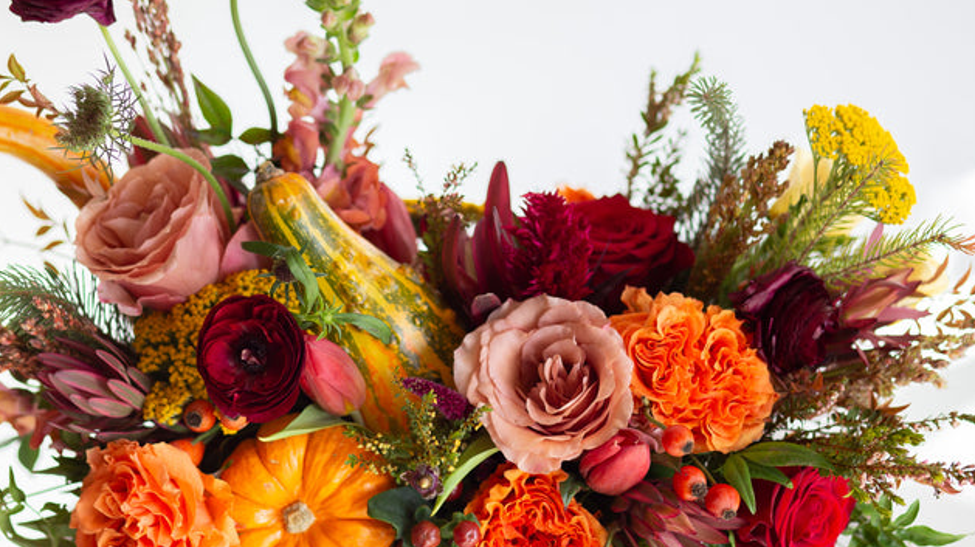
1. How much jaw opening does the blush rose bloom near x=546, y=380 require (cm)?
7.6 cm wide.
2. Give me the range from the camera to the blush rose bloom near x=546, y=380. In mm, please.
Its depth is about 561 mm.
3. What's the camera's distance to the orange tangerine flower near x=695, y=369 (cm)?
Approximately 57.0 cm.
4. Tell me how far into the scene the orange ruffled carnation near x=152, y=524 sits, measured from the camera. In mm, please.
Around 559 mm.
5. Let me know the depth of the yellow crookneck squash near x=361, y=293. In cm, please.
The depth is 60.2 cm.
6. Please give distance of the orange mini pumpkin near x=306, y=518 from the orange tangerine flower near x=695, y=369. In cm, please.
About 19.1 cm apart.
